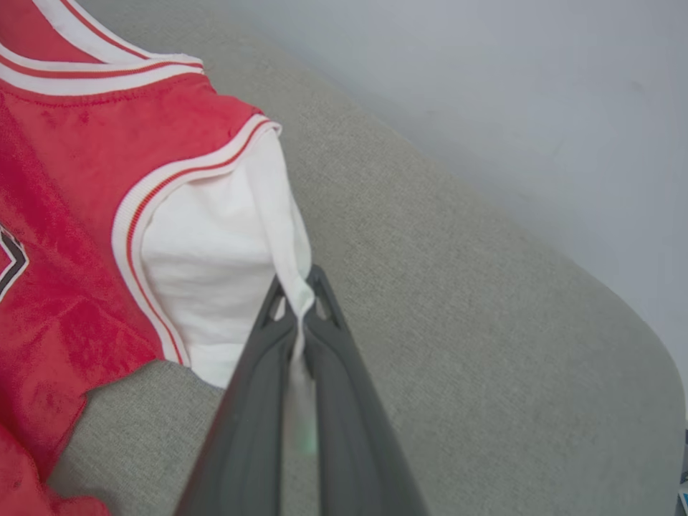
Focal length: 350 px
Compute the norm of the vector from the spot at pixel (669, 476) to the spot at pixel (664, 37).
1) 37.2 cm
2) 69.6 cm
Answer: 1
what is distance of the spot at pixel (661, 208) to the camera
1) 86.9 cm
2) 43.5 cm
Answer: 2
what is distance of the spot at pixel (8, 238) to the camera
1) 17.3 cm
2) 8.0 cm
Answer: 1
The spot at pixel (471, 317) — depth?
1) 27.7 cm
2) 5.7 cm
3) 16.4 cm
4) 9.7 cm
Answer: 1
Guess how far the spot at pixel (664, 37) is from the lens.
1) 45.0 cm
2) 22.7 cm
3) 32.0 cm
4) 16.1 cm
Answer: 3
How far into the scene is the spot at pixel (92, 294), counting from the camera?
1) 81.8 cm
2) 176.0 cm
3) 17.7 cm
4) 38.0 cm
Answer: 3
How much more depth does the spot at pixel (378, 33) have than the spot at pixel (669, 476)?
1) 12.6 cm
2) 27.0 cm
Answer: 1
